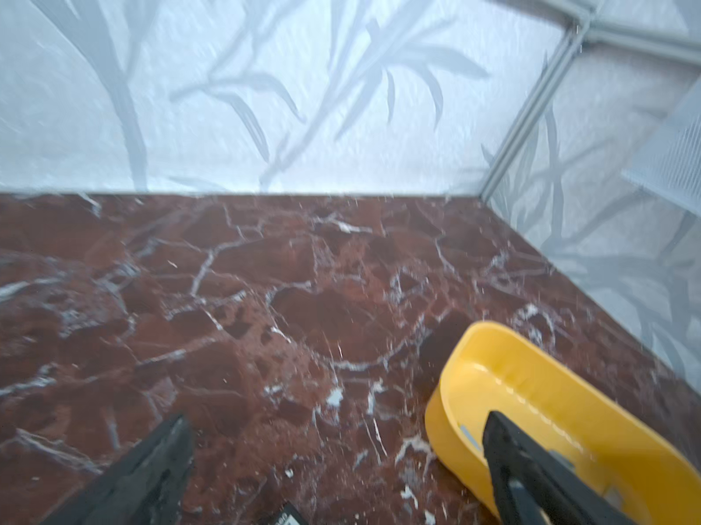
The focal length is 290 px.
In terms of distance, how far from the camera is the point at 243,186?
552 mm

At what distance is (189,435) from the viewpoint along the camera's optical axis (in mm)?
93

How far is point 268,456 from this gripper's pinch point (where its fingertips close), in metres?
0.207

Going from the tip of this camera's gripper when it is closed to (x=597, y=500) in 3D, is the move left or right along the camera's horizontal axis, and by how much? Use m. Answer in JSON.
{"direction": "right", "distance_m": 0.056}

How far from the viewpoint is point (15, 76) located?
0.341m

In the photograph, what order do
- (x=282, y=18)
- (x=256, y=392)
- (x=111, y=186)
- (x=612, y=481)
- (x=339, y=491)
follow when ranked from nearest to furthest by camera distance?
(x=339, y=491) → (x=256, y=392) → (x=612, y=481) → (x=282, y=18) → (x=111, y=186)

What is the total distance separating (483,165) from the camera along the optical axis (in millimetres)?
798

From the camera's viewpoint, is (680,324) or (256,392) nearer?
(256,392)

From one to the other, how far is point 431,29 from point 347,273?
0.428 meters

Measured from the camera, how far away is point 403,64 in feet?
1.776

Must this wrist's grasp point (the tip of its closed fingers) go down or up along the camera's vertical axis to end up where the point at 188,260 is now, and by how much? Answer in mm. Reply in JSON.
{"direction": "up", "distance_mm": 53}

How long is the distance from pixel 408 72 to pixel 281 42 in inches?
9.49

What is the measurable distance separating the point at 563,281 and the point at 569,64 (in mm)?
435

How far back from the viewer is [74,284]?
31.4cm

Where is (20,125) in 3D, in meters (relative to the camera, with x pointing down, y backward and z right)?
(-0.171, -0.371, -0.440)

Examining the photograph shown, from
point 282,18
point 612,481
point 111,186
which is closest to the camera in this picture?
point 612,481

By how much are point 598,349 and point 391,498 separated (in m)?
0.427

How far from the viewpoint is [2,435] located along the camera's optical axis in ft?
0.704

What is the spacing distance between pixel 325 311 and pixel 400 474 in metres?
0.184

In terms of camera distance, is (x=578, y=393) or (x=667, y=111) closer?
(x=578, y=393)

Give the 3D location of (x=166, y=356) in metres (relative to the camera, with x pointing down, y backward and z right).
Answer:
(0.089, -0.289, -0.187)

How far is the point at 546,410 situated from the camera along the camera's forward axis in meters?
0.355

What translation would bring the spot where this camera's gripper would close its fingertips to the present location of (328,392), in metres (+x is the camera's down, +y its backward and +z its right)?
(0.078, -0.218, -0.019)

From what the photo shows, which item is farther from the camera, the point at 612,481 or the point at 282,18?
the point at 282,18

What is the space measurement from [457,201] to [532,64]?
11.80 inches

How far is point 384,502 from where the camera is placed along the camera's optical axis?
0.846 ft

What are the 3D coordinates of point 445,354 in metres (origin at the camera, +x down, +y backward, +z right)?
(0.112, -0.393, 0.123)
